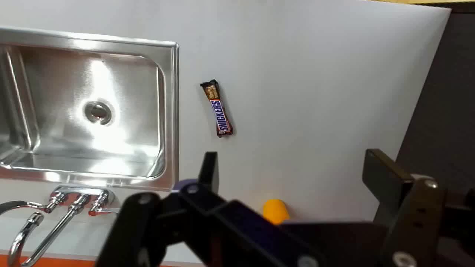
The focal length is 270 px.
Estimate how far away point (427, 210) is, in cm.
9.2
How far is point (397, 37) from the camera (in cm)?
53.9
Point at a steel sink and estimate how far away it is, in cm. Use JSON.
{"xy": [92, 42], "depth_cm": 54.6}
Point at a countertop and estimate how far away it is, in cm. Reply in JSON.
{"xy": [315, 92], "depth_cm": 58.5}
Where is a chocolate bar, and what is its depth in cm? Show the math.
Location: (219, 111)
Edge pixels: (208, 81), (226, 135)
Apparent size = sqrt((226 - 208)**2 + (135 - 81)**2) = 57 px
Real size ~ 12.5 cm
Distance = focal length * real size / apparent size = 270 * 12.5 / 57 = 59.2 cm
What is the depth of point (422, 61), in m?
0.557
